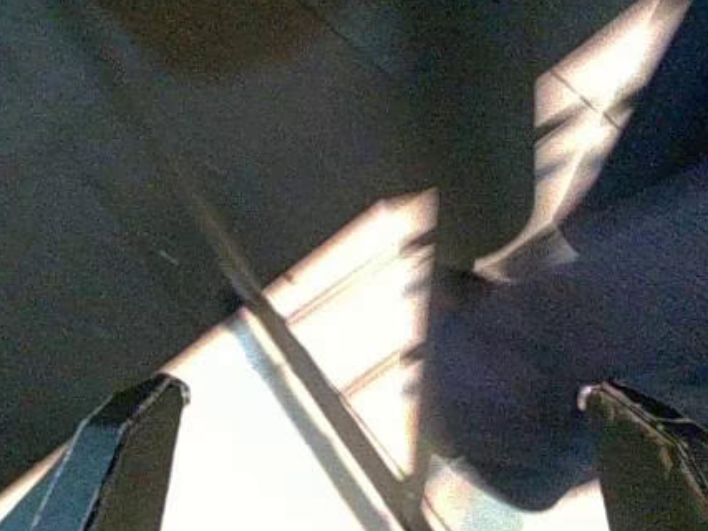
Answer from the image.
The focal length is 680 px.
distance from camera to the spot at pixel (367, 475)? About 78 cm
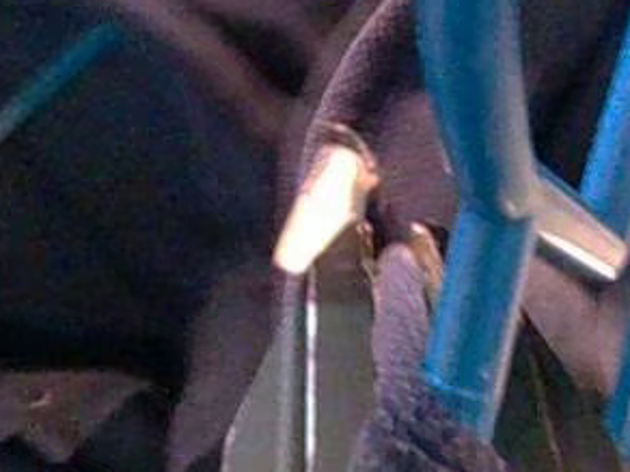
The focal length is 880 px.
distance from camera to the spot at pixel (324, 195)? About 10 cm
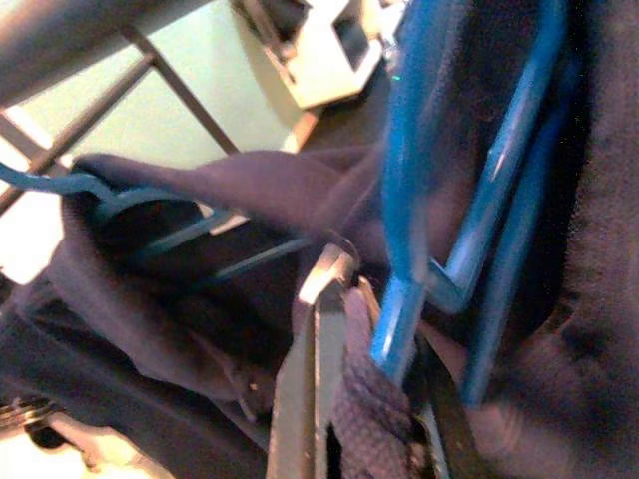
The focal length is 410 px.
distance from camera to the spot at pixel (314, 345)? About 7 cm
